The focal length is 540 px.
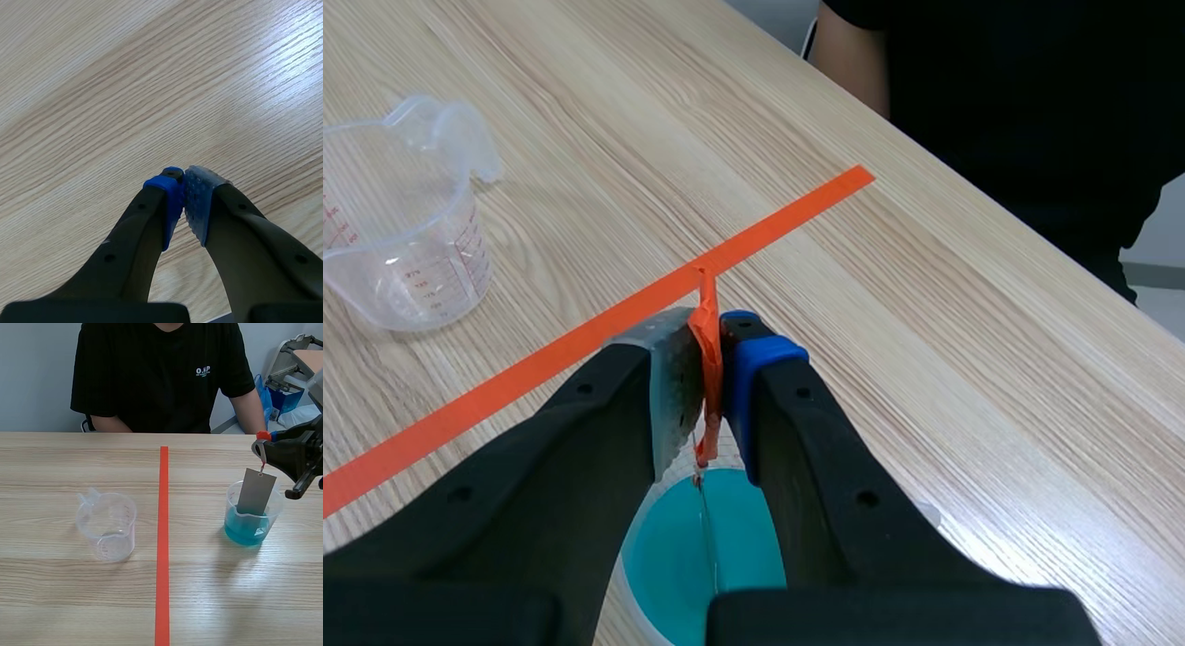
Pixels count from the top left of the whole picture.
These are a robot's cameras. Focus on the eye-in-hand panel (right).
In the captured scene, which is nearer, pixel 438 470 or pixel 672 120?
pixel 438 470

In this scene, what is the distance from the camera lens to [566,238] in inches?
14.21

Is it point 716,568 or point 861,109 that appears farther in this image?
point 861,109

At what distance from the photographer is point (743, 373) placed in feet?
0.345

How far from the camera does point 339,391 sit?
290mm

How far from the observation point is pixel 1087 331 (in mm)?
366

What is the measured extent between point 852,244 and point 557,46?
12.61 inches

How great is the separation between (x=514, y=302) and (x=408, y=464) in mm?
107

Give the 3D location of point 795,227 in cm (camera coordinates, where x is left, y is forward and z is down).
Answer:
(-3.0, 38.7, -6.9)

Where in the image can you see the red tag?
[708, 383]

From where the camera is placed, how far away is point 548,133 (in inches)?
16.20

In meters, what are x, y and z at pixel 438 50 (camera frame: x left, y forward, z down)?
(0.268, 0.449, -0.232)

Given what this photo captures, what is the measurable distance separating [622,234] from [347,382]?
0.179 metres

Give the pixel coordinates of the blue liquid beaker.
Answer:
(679,567)

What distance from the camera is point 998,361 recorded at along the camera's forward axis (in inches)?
13.63

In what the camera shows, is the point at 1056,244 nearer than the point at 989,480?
No

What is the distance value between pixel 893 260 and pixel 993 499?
0.170m

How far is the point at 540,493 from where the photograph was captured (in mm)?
70

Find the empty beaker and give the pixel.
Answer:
(398,213)

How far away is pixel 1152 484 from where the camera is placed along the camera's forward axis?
31.2cm
